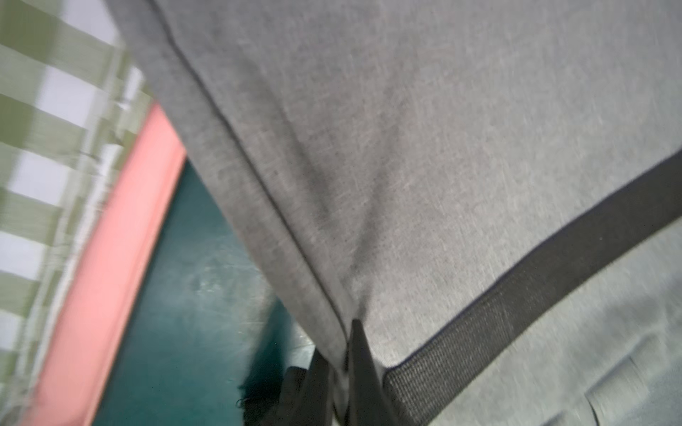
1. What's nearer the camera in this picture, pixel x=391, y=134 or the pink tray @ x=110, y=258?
Pixel x=391, y=134 is closest.
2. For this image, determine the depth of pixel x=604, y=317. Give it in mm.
Around 136 mm.
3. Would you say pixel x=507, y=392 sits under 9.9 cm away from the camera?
no
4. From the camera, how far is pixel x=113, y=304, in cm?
Estimated at 15.4 cm.
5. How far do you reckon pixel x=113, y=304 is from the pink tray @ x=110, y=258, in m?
Looks like 0.029 m.
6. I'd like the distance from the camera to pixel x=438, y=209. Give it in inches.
Around 4.1 in.
